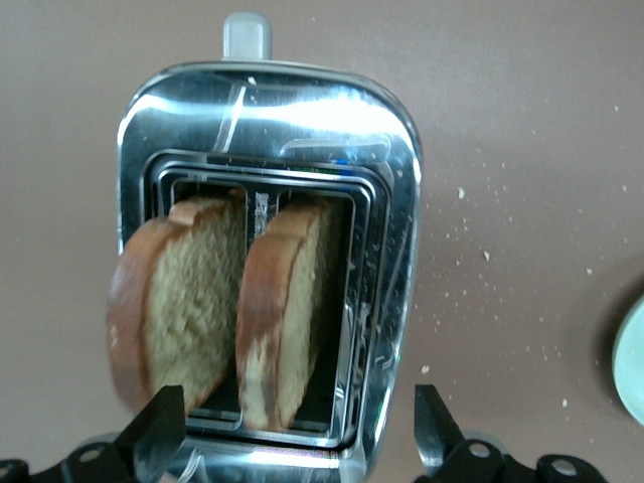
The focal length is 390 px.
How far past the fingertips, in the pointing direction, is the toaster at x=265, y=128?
20 mm in the pointing direction.
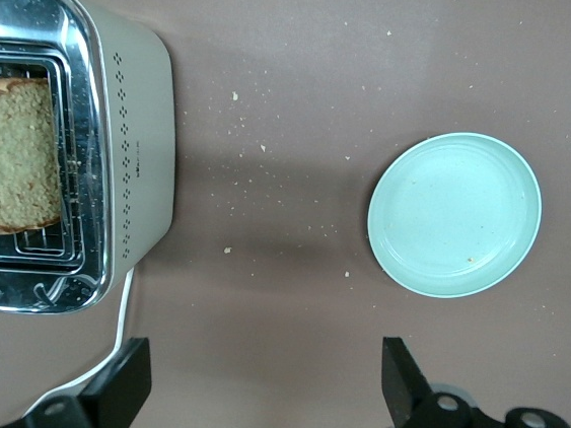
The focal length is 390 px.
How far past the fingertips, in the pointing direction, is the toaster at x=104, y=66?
122 mm in the pointing direction.
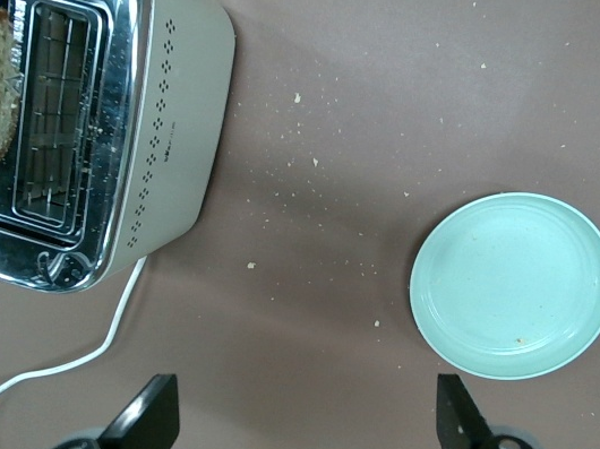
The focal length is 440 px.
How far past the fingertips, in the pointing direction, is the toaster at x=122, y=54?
112 mm in the pointing direction.
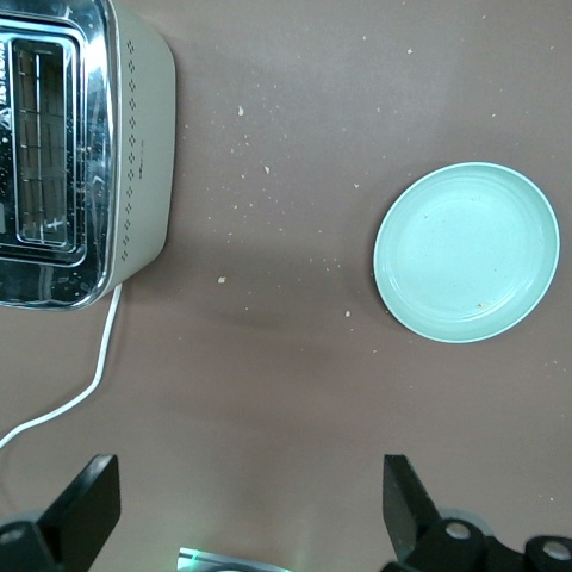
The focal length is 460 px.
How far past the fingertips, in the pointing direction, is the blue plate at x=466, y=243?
354 mm in the pointing direction.
